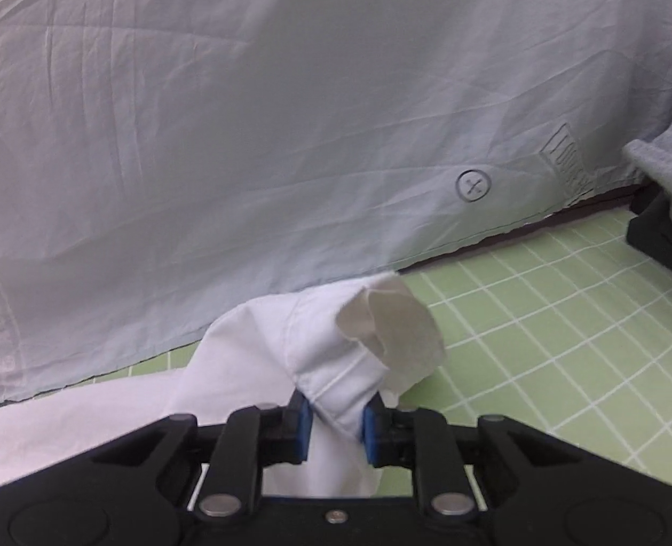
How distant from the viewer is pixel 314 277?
1.118 ft

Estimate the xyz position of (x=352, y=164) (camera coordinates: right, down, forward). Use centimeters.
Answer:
(1.3, -8.5, 30.2)

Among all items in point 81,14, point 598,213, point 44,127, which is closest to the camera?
point 81,14

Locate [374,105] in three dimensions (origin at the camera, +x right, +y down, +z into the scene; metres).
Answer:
(0.029, -0.126, 0.279)

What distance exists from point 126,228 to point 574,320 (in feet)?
1.176

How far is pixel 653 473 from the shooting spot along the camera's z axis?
15.8 cm

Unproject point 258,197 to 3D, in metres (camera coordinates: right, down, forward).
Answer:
(-0.060, -0.059, 0.299)

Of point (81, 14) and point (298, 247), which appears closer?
point (81, 14)

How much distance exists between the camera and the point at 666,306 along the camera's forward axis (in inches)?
10.29

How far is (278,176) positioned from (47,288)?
22.3cm

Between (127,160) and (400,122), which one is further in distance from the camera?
(400,122)

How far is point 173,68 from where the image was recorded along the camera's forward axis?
218mm

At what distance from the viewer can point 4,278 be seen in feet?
0.838

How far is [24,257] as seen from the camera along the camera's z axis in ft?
0.834

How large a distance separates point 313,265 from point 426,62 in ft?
0.625

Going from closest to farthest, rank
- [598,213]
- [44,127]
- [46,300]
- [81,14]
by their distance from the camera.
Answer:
1. [81,14]
2. [44,127]
3. [46,300]
4. [598,213]

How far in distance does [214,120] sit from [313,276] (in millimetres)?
155

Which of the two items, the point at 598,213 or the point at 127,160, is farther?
the point at 598,213

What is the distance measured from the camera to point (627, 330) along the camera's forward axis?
25.2 cm

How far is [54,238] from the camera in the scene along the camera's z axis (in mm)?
257

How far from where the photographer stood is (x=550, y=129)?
0.288m

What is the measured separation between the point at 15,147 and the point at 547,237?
48.2 centimetres

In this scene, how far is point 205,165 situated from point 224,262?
0.085 metres
